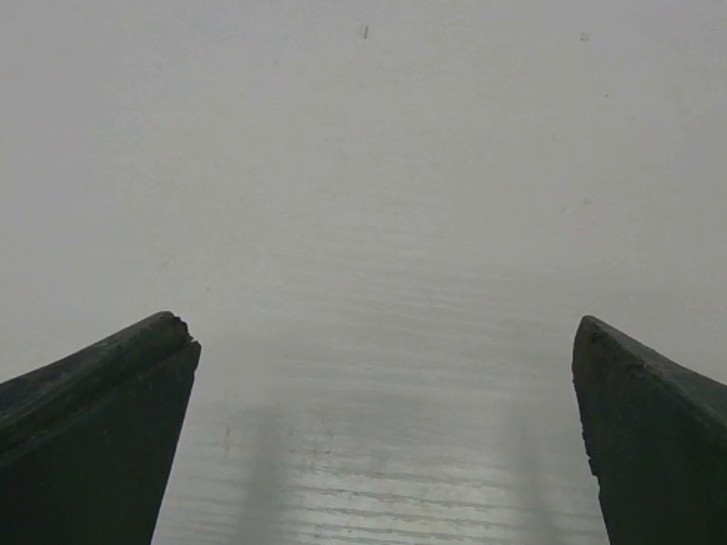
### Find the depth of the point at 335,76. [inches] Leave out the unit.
10.2

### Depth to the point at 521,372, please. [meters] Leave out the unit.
0.197

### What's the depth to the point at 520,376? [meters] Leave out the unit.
0.197

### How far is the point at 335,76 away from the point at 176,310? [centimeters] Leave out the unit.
11.4

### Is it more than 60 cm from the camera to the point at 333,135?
No

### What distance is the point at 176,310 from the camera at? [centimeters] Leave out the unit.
21.5

